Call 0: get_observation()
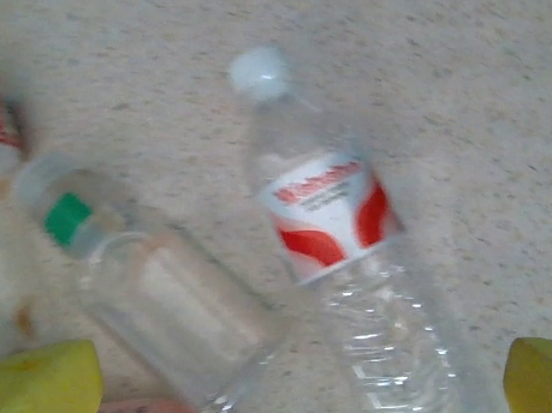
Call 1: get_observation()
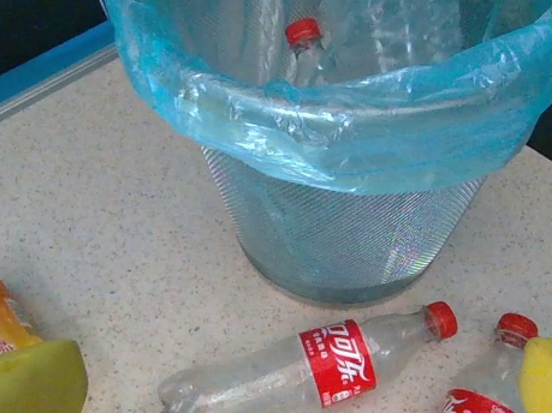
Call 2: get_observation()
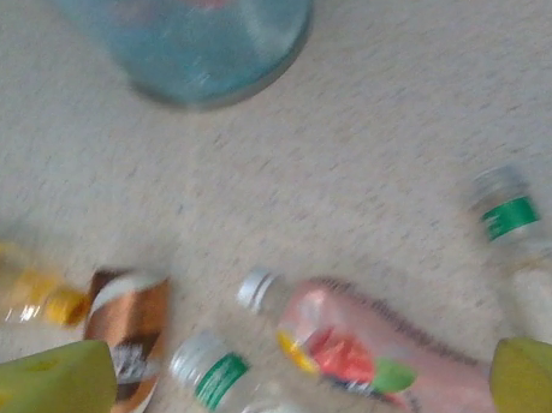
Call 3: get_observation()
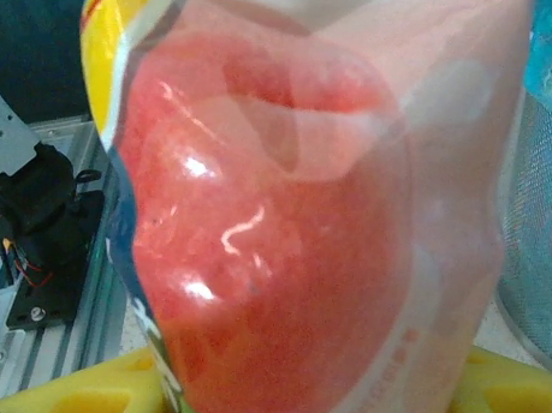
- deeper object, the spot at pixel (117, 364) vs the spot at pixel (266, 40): spot at pixel (117, 364)
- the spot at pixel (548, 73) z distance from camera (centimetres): 22.9
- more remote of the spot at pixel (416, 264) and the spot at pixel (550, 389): spot at pixel (550, 389)
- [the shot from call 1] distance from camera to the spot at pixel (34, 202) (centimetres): 53.4
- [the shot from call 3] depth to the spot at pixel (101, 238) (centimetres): 58.1
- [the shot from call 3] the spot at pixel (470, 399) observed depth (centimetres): 6.6
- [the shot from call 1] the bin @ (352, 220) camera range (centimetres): 27.8
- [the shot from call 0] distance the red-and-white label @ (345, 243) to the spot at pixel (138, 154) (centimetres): 15.1
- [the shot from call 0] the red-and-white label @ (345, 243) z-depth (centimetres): 20.6
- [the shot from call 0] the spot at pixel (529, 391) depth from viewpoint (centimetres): 8.5
